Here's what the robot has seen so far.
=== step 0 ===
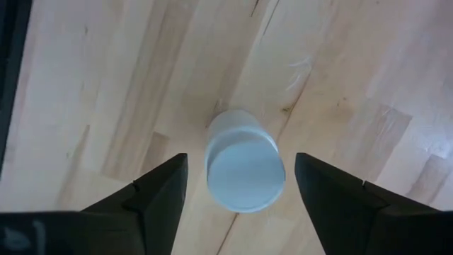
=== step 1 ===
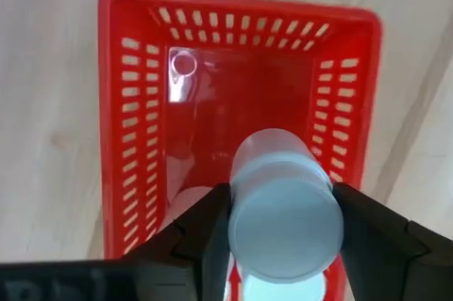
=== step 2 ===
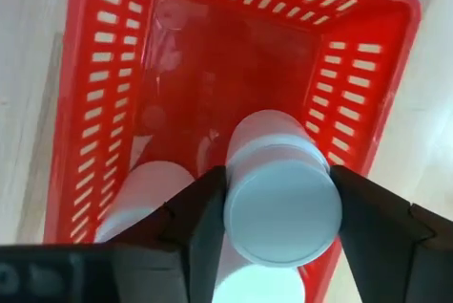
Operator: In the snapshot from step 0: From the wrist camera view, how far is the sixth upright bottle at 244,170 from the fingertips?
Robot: 0.006 metres
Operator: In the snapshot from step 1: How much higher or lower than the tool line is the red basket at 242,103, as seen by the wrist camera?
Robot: 0.017 metres up
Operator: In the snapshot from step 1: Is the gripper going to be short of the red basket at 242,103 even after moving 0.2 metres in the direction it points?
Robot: No
